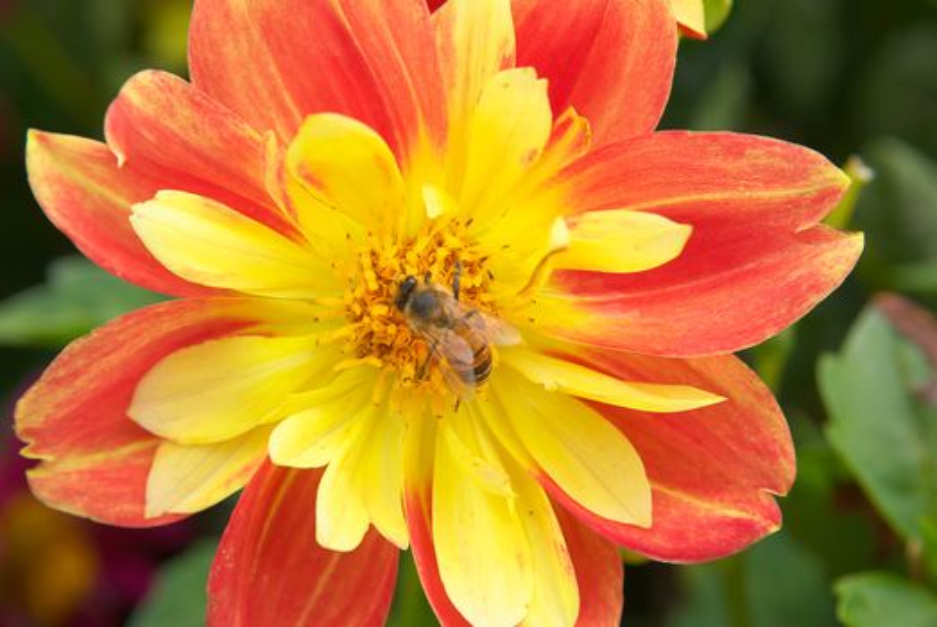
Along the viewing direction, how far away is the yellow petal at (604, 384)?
22.8 centimeters from the camera.
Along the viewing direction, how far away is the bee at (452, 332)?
23.9 centimeters from the camera.
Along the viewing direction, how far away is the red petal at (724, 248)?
22.9 centimeters from the camera.
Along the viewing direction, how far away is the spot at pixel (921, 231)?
31.5 centimeters from the camera.
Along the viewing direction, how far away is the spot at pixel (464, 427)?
24.3 centimeters from the camera.
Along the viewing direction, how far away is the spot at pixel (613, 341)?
23.2 centimeters from the camera.
